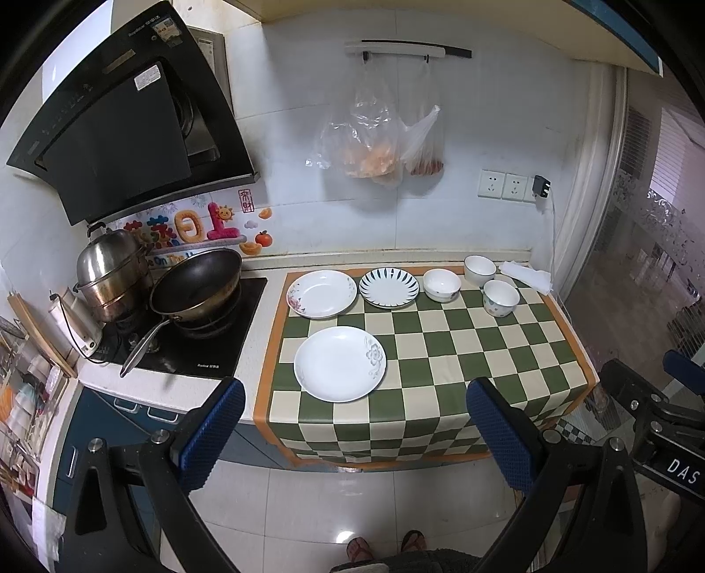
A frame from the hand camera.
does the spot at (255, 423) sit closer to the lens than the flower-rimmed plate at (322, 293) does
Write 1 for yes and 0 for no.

1

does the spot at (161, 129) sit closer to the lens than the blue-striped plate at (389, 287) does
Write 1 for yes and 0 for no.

1

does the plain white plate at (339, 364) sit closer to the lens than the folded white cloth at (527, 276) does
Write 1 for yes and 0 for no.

1

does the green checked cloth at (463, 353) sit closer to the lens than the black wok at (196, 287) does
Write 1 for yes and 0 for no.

1

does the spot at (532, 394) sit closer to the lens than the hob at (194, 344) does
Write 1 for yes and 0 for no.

1

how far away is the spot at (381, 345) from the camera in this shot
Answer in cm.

67.2 cm

